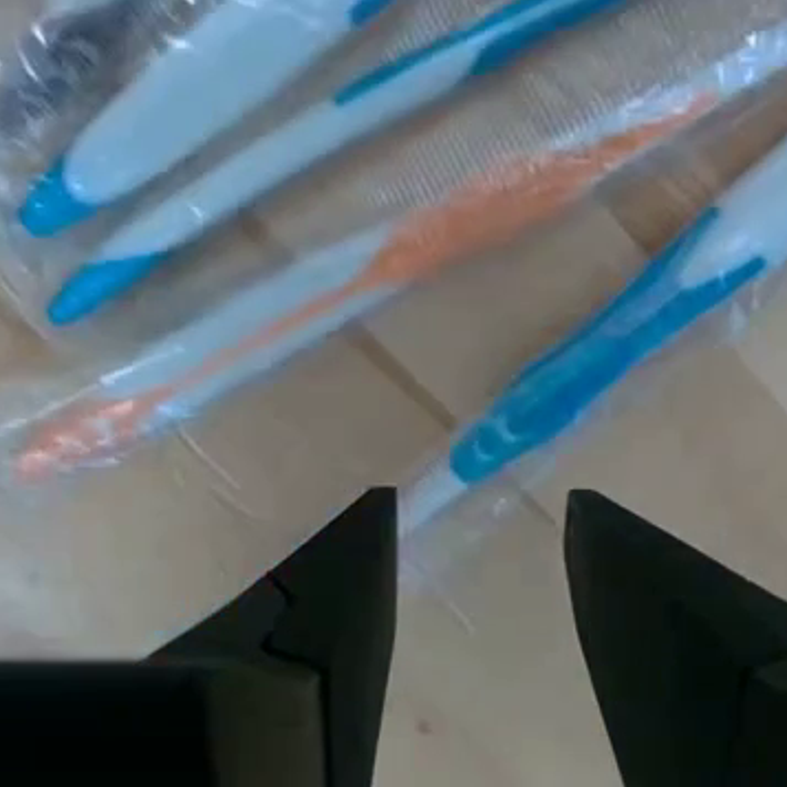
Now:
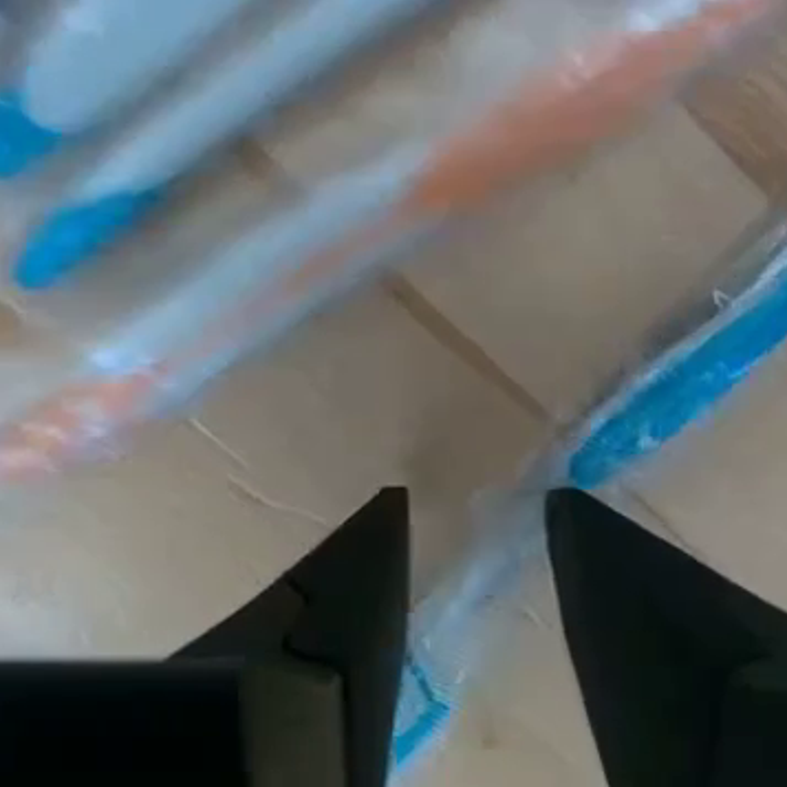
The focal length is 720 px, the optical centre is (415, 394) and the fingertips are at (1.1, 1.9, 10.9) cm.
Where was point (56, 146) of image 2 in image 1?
[90, 214]
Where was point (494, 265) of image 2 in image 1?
[445, 323]
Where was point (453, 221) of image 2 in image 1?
[414, 286]
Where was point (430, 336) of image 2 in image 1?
[389, 379]
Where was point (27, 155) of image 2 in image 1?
[66, 220]
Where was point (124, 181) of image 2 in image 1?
[146, 243]
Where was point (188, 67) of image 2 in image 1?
[205, 157]
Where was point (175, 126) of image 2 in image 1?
[191, 202]
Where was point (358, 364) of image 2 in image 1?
[327, 399]
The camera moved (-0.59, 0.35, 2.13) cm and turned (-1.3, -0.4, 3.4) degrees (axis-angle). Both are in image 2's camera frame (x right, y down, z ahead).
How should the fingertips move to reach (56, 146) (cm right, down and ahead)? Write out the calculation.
Same point in image 1: (90, 214)
Lens distortion: small
Corrected for the turn = (90, 214) rotated by (1.3, 0.4, -3.4) degrees = (84, 217)
Shift in y = 217 - 146 = 71 px
Pixels from centre = 217 - 394 = -177 px
Depth = (focal length * move down - pixels from centre * move ahead) / shift = (720 * 0.35 - (-177) * 2.13) / 71 = (252 - (-377.01)) / 71 = 629.01 / 71 = 8.9 cm
Right of the camera = (x - centre x) * depth / focal length = (56 - 415) * 8.9 / 720 = -4.4 cm
Down from the camera = (y - centre y) * depth / focal length = (146 - 394) * 8.9 / 720 = -3.1 cm
Offset = (right, down, depth) - fingertips = (-4.4, -3.1, 8.9) - (1.1, 1.9, 10.9) = (-5.5, -5.0, -2.0) cm
Between the fingers? no
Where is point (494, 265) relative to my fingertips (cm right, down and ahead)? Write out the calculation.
Same point in image 1: (445, 323)
Lens distortion: small
Corrected for the turn = (445, 323) rotated by (1.3, 0.4, -3.4) degrees = (445, 305)
Shift in x = 445 - 494 = -49 px
Pixels from centre = 445 - 415 = 30 px
Depth = (focal length * move right - pixels from centre * move ahead) / shift = (720 * (-0.59) - 30 * 2.13) / (-49) = (-424.8 - 63.9) / (-49) = -488.7 / (-49) = 10.0 cm
Right of the camera = (x - centre x) * depth / focal length = (494 - 415) * 10.0 / 720 = 1.1 cm
Down from the camera = (y - centre y) * depth / focal length = (265 - 394) * 10.0 / 720 = -1.8 cm
Offset = (right, down, depth) - fingertips = (1.1, -1.8, 10.0) - (1.1, 1.9, 10.9) = (0.0, -3.7, -0.9) cm
Between the fingers? no
